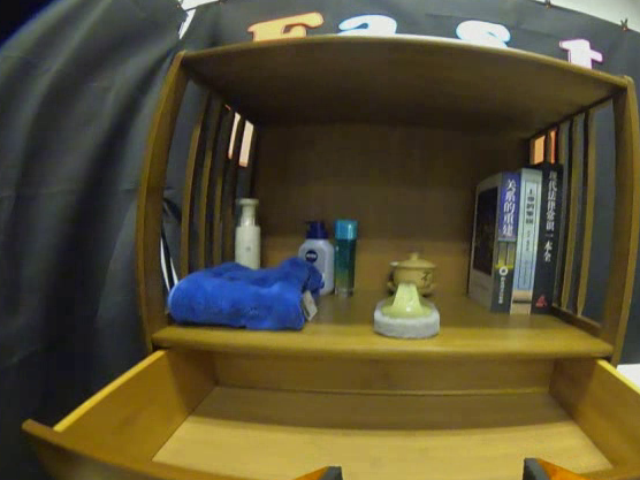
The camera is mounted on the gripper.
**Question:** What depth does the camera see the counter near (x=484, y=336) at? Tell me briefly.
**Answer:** The counter near (x=484, y=336) sits about 38.9 cm away.

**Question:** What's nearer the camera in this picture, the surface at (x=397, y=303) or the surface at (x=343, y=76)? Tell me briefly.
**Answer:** Closer: the surface at (x=397, y=303)

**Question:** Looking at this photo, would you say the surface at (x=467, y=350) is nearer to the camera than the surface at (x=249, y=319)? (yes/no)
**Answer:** yes

